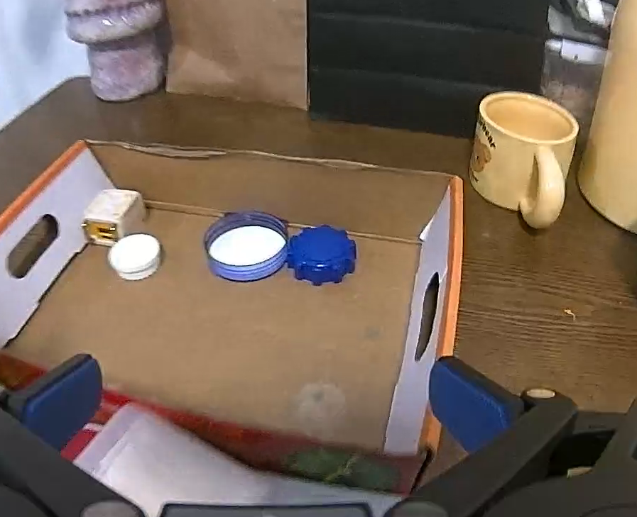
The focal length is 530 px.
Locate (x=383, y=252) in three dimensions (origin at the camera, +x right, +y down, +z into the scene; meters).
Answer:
(0.052, -0.004, 0.422)

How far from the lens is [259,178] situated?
0.426 metres

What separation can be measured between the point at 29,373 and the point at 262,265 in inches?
7.54

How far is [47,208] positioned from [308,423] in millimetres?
274

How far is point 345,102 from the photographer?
0.579 m

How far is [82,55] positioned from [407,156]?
0.573 metres

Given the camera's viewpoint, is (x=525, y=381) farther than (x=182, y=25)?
No

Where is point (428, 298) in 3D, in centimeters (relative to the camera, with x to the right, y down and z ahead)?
(7.3, 2.6, 34.5)

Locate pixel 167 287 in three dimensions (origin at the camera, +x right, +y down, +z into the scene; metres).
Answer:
(-0.116, 0.023, 0.399)

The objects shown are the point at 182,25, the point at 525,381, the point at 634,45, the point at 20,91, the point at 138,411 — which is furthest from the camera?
the point at 20,91

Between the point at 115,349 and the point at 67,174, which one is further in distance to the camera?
the point at 67,174

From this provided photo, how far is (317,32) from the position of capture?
0.537 meters

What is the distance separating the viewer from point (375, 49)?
530 millimetres

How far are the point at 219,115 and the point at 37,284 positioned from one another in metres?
0.323

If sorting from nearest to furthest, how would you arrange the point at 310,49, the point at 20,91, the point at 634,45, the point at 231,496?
the point at 231,496, the point at 634,45, the point at 310,49, the point at 20,91

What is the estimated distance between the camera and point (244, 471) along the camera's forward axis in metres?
0.221

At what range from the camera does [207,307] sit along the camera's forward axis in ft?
1.261

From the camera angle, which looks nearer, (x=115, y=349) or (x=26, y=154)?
(x=115, y=349)

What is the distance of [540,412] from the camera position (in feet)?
0.284

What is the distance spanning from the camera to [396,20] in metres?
0.502

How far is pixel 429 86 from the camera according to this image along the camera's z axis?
53.7cm

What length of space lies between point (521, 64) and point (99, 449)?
504mm

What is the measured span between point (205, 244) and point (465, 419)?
1.068ft
